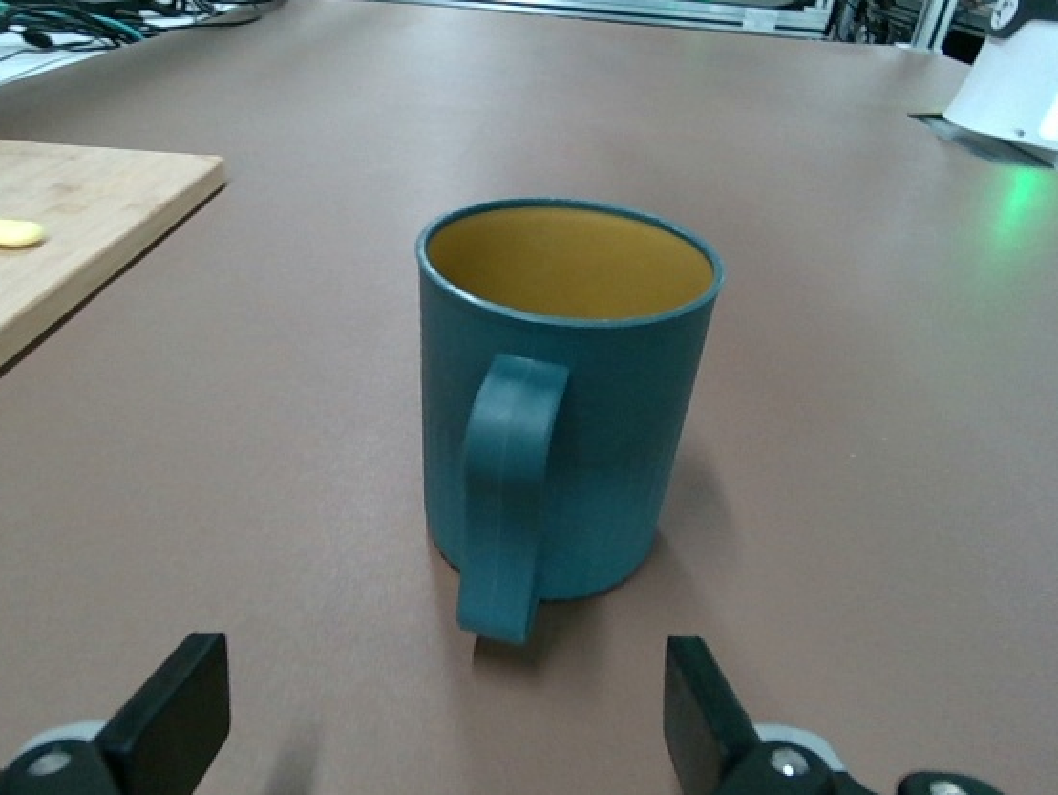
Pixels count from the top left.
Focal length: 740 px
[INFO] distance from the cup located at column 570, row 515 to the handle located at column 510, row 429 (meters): 0.049
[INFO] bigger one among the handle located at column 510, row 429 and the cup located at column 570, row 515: cup
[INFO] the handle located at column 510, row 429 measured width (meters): 0.016
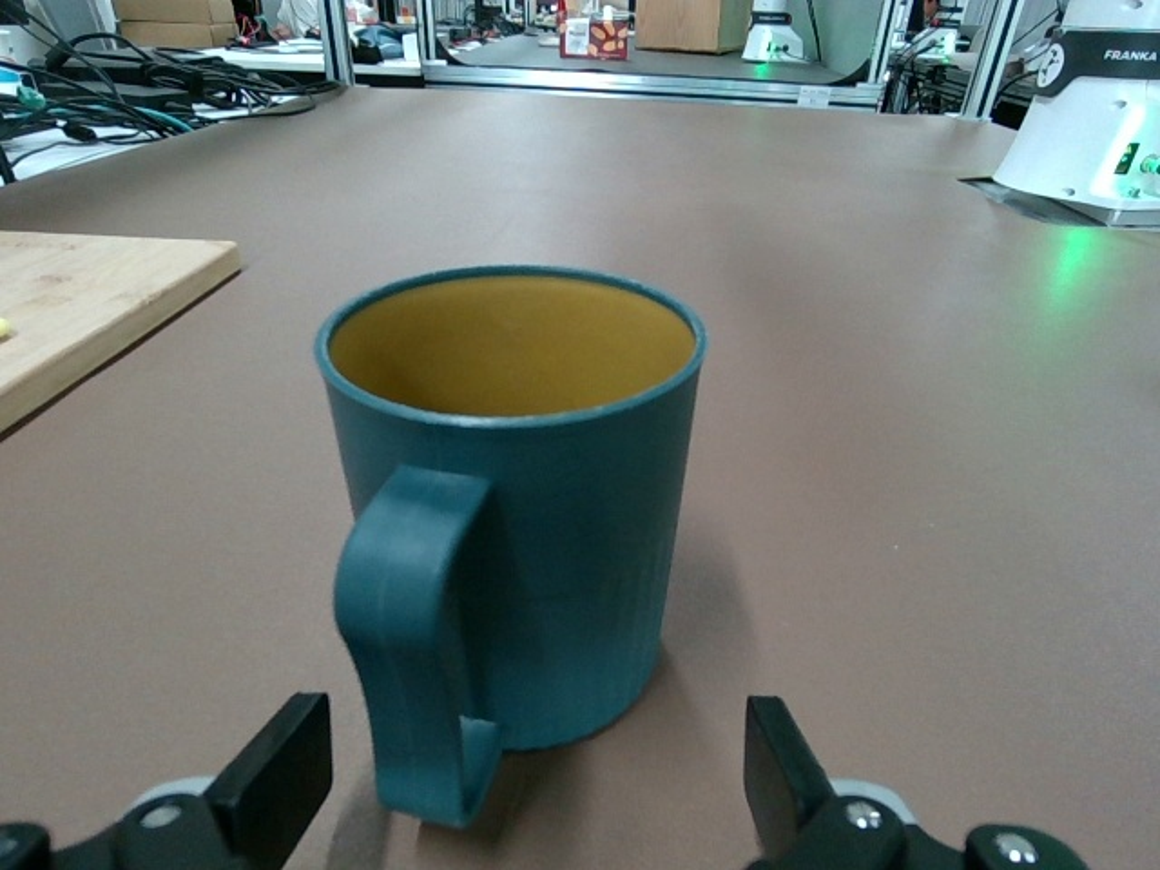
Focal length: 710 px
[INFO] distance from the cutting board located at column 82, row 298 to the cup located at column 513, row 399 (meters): 0.298
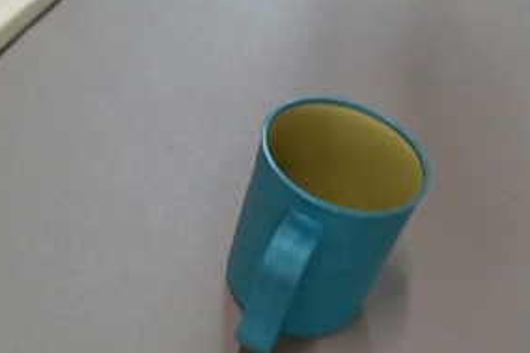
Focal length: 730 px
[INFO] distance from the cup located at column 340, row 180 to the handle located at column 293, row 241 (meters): 0.087
